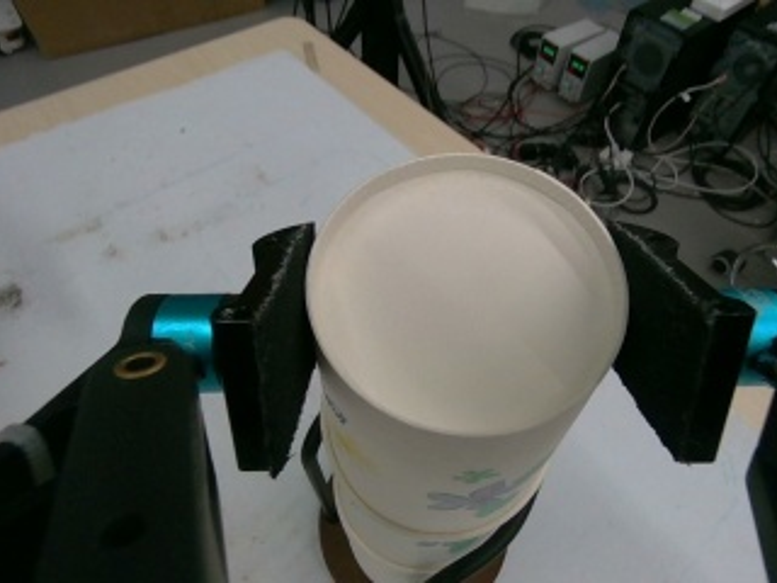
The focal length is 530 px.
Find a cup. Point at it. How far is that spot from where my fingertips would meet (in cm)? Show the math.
Where the fingertips would meet: pixel (458, 321), depth ≈ 11.2 cm
Cup: pixel (469, 297), depth ≈ 9.3 cm
Ahead = object depth - fingertip depth = 9.3 - 11.2 = -1.9 cm
Right of the fingertips ≈ 0.0 cm
Down from the fingertips ≈ -0.5 cm
Total distance = sqrt(ahead^2 + right^2 + down^2) = sqrt((-1.9)^2 + 0.0^2 + (-0.5)^2) = 2.0 cm
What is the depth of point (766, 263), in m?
1.266
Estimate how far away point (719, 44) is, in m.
1.397
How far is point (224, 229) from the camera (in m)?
0.428
